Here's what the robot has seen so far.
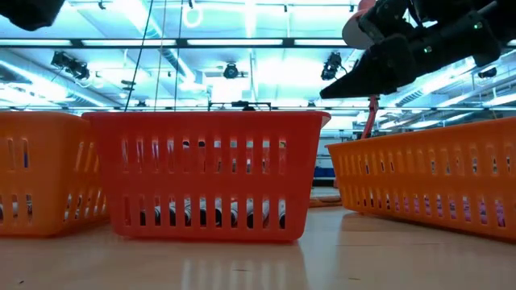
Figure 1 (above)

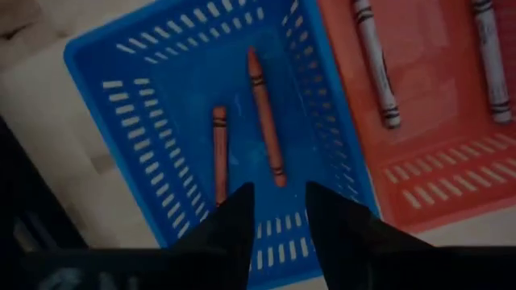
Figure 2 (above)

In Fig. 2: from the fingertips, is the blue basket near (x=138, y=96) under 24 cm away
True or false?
True

